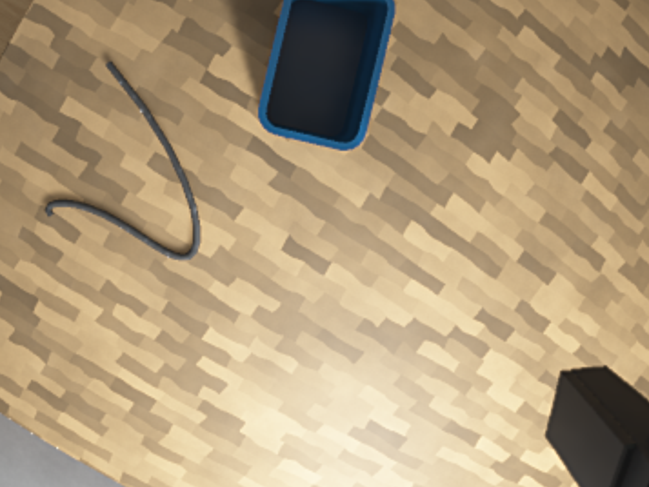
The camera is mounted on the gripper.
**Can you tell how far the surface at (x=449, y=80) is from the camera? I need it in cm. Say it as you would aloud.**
Forty-five centimetres

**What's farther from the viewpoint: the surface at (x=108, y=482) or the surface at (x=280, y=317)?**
The surface at (x=108, y=482)

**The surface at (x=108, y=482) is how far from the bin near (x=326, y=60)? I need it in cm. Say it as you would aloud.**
Fifty-three centimetres

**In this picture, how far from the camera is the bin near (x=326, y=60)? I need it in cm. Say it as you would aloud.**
Forty-four centimetres

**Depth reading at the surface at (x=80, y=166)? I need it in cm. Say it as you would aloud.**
Forty-four centimetres

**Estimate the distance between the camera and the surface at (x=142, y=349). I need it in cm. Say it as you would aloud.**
Forty-eight centimetres

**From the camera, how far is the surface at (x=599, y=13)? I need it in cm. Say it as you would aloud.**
Forty-five centimetres

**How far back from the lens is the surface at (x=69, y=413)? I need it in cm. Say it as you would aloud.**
Forty-nine centimetres

